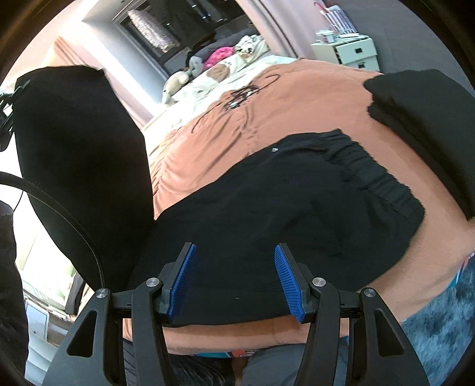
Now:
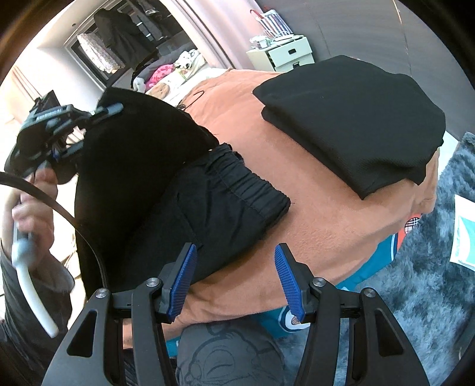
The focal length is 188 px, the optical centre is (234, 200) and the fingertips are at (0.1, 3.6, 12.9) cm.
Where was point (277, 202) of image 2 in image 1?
[420, 211]
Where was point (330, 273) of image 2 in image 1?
[432, 289]
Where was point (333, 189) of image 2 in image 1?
[449, 206]
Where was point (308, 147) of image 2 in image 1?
[427, 157]
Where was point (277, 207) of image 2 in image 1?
[420, 217]
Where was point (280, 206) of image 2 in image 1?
[421, 216]
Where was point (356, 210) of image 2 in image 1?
[465, 230]
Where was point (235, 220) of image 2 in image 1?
[388, 224]
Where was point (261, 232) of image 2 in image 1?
[409, 241]
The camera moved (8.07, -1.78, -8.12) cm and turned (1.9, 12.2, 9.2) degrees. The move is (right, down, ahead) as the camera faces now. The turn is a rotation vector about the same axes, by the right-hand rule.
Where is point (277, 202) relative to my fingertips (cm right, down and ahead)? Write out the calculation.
In image 1: (420, 211)
Lens distortion: too large to triangulate
Depth by eye ≈ 20.9 cm
Right of the camera = (x − centre x) × depth ÷ focal length = (277 − 234) × 20.9 ÷ 188 = 4.8 cm
Down from the camera = (y − centre y) × depth ÷ focal length = (202 − 200) × 20.9 ÷ 188 = 0.2 cm
Offset = (right, down, depth) − fingertips = (4.8, 0.2, 20.9) − (0.1, 3.6, 12.9) = (4.7, -3.4, 8.0) cm
Between the fingers? no
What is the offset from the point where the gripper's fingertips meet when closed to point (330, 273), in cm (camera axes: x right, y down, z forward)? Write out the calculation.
In image 1: (432, 289)
Lens distortion: too large to triangulate
Depth by eye ≈ 19.1 cm
Right of the camera ≈ 11.5 cm
Down from the camera ≈ 8.7 cm
Offset = (right, down, depth) − fingertips = (11.5, 8.7, 19.1) − (0.1, 3.6, 12.9) = (11.4, 5.1, 6.2) cm
Between the fingers? no
